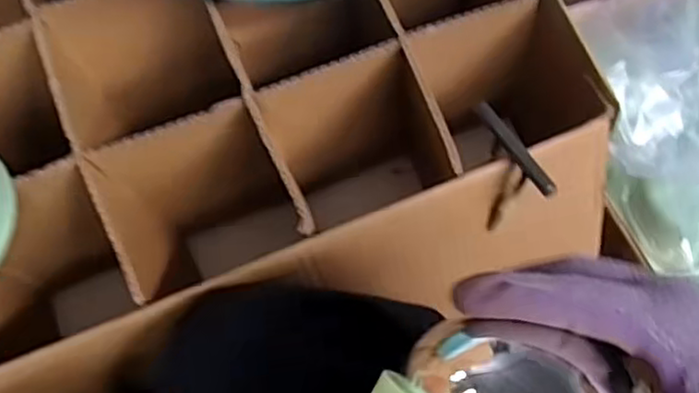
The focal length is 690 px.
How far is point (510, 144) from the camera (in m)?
0.46
